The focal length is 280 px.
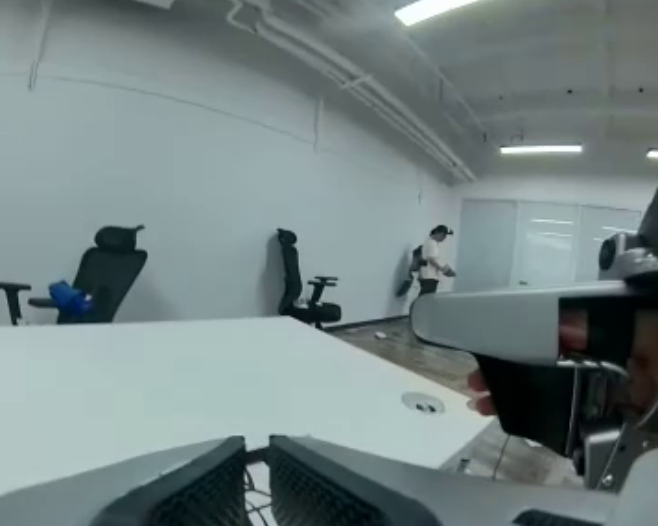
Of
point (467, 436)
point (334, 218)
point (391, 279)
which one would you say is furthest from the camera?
point (391, 279)

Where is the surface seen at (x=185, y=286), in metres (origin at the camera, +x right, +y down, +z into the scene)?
(-1.206, 0.186, 2.126)

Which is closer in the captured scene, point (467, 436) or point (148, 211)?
point (467, 436)

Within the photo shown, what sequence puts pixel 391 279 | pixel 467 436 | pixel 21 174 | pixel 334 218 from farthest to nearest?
pixel 391 279 > pixel 334 218 > pixel 21 174 > pixel 467 436

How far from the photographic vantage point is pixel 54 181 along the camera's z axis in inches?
52.13

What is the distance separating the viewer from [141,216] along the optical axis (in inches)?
71.76

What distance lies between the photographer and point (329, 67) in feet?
8.36

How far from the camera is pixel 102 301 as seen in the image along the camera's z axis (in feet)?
3.55

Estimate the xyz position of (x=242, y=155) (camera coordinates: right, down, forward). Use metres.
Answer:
(-0.767, -1.017, 2.448)

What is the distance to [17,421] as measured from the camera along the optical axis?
0.15 meters

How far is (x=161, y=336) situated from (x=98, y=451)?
0.35 metres

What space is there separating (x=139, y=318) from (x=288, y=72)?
290.7 centimetres

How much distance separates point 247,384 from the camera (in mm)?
389

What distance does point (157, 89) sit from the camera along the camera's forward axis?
71.82 inches

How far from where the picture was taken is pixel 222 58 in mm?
2214

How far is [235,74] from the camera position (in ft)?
7.62

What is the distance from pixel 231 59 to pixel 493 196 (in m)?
5.04

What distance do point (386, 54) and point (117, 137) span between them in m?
3.25

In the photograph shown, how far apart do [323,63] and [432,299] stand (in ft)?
10.02

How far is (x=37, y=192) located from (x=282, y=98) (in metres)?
2.42

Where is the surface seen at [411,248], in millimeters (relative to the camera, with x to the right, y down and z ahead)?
(1402, -259, 4795)

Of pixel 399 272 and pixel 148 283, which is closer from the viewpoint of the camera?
pixel 148 283

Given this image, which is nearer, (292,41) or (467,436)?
(467,436)
